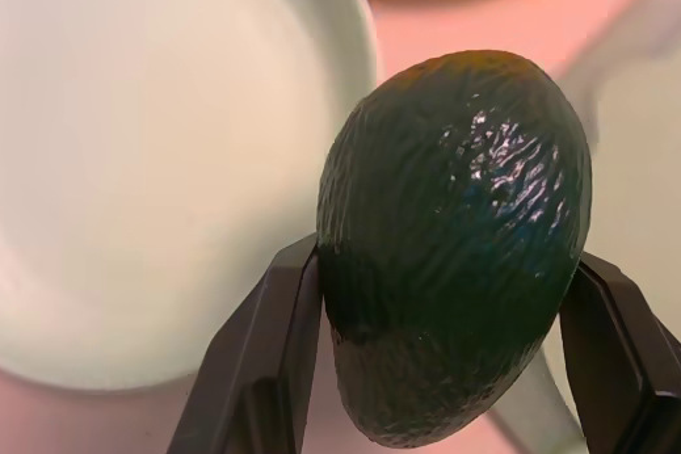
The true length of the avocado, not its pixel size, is 3.3 in.
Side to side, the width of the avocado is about 2.2 in.
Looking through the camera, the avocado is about 3.6 in away.
